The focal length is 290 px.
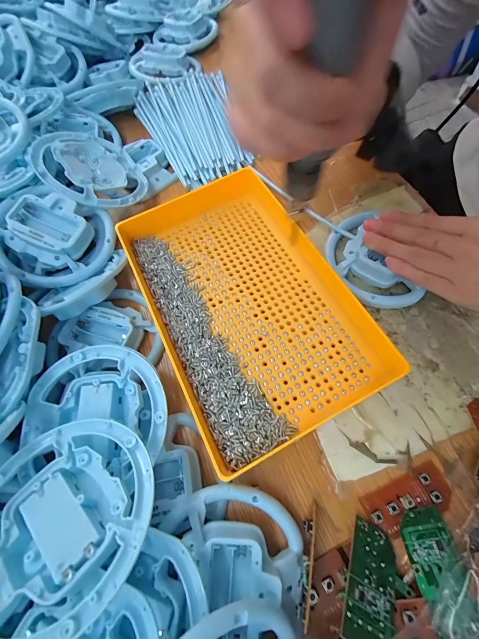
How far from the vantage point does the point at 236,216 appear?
1.018 ft

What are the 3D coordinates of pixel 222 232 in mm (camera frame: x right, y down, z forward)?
(-16, -90, 304)

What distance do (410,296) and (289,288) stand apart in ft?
0.341

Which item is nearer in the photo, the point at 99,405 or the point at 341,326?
the point at 99,405

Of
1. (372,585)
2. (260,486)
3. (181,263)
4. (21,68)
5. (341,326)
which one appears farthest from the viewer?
(21,68)

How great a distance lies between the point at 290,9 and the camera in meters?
0.095

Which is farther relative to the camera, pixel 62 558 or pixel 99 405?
pixel 99 405

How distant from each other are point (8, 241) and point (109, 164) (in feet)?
0.436

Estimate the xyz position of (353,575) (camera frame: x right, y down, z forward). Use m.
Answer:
(0.067, 0.149, 0.169)

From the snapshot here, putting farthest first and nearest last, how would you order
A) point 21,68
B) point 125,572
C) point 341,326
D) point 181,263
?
point 21,68 → point 181,263 → point 341,326 → point 125,572

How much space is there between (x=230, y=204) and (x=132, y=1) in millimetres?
436

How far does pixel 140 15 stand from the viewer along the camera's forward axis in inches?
18.54

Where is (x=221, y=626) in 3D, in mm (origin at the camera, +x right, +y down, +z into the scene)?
(-8, 148, 143)

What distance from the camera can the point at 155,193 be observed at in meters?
0.355

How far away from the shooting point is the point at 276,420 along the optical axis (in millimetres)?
218

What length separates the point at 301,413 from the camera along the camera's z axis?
0.221 meters

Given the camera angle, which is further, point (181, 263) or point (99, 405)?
point (181, 263)

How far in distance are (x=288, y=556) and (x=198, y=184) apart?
1.133ft

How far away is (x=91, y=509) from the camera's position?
17.8 centimetres

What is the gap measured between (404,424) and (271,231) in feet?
0.680

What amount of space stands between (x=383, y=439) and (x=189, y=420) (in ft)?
0.489

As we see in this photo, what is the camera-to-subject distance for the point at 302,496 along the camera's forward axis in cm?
20.9

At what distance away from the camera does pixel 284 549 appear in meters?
0.191
